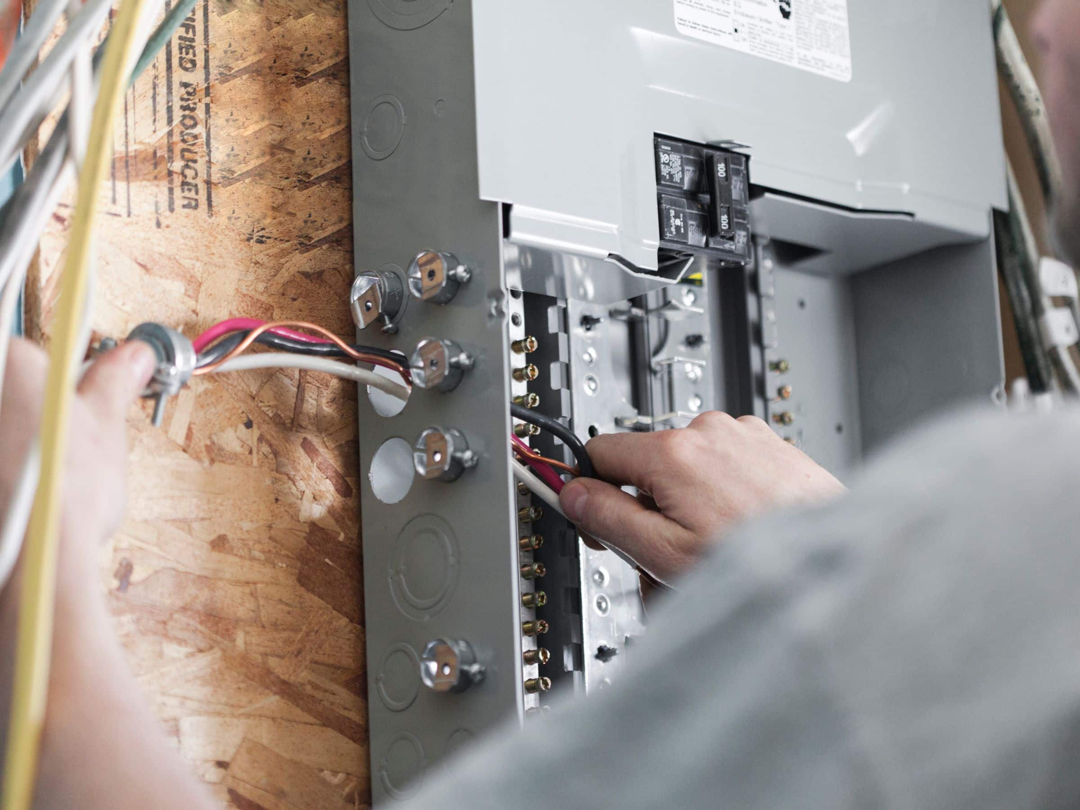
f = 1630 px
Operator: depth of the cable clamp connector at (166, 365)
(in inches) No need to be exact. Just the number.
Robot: 23
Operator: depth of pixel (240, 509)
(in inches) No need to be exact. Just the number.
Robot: 28
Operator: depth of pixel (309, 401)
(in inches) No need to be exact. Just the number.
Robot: 29
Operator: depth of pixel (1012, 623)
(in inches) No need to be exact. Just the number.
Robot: 16
